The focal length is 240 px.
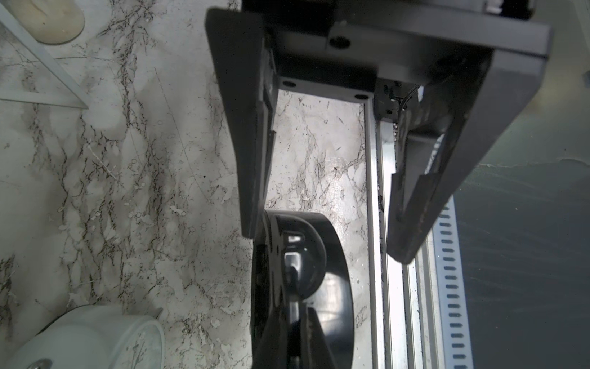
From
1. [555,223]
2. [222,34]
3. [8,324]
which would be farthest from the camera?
[555,223]

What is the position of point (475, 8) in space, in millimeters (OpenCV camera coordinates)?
(53, -48, 71)

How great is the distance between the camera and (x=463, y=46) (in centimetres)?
7.3

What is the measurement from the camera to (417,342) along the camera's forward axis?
0.30 metres

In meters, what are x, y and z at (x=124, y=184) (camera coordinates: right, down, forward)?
(-0.190, 0.000, 0.262)

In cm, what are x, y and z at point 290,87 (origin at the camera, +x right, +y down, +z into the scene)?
(-0.2, -4.7, 12.5)

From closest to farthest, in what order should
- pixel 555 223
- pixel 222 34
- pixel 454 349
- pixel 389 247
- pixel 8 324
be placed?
pixel 222 34 < pixel 389 247 < pixel 8 324 < pixel 454 349 < pixel 555 223

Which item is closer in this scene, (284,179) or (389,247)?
(389,247)

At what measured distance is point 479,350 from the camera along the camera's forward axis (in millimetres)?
311

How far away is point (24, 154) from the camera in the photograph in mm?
246

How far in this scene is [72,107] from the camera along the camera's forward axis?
0.27 metres

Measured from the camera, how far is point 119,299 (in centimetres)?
23.8

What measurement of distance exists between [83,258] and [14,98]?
0.603 feet

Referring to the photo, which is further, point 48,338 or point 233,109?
point 48,338

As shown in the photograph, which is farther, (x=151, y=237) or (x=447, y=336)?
(x=447, y=336)

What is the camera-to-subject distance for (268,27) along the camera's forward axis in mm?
88

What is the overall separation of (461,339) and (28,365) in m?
0.40

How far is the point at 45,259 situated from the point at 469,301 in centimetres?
48.8

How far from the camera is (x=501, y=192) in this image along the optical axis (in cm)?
38.0

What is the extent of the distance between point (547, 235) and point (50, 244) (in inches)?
25.48

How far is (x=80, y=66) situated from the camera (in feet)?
0.92

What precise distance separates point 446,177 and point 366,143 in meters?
0.27

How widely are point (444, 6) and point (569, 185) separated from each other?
54.6 cm
